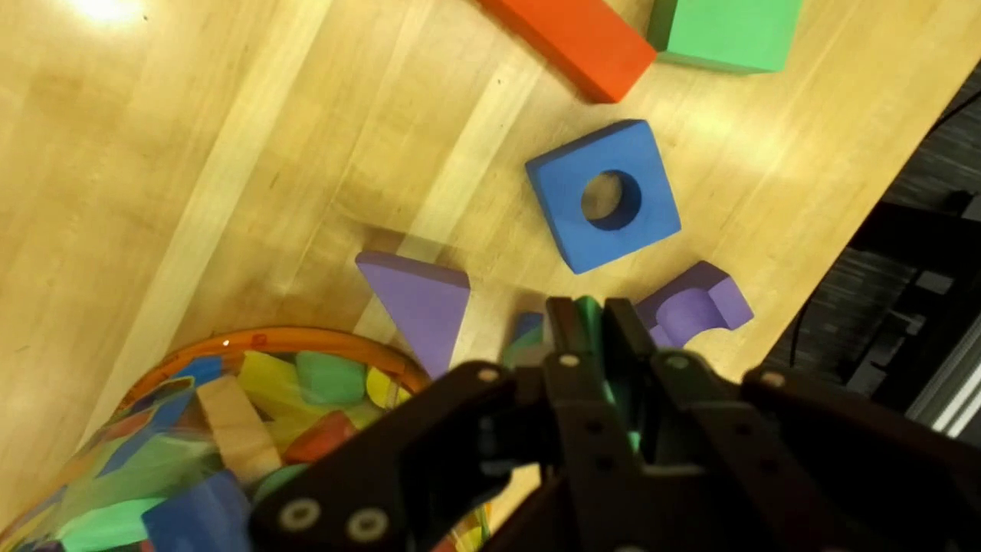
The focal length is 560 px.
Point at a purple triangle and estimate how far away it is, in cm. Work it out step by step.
Location: (420, 290)
Edge pixels: (393, 319), (463, 273)
Span in the image = √((463 − 393)² + (319 − 273)²) = 84 px
True span ≈ 5.6 cm
Distance from the camera = focal length × true span / span in the image = 560 × 5.6 / 84 = 37.3 cm
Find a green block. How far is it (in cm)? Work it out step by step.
Location: (332, 376)
Edge pixels: (297, 376), (365, 381)
Span in the image = √((365 − 297)² + (381 − 376)²) = 68 px
True span ≈ 4.1 cm
Distance from the camera = focal length × true span / span in the image = 560 × 4.1 / 68 = 33.8 cm
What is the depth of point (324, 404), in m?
0.338
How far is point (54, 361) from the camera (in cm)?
38.5
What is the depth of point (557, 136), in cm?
37.5
